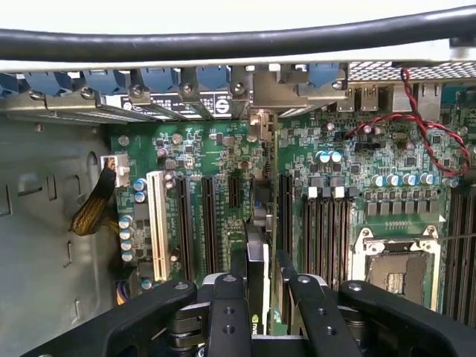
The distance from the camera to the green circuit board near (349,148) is 233 millimetres.
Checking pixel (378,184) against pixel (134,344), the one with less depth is pixel (134,344).
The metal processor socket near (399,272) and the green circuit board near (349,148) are 114 millimetres apart.
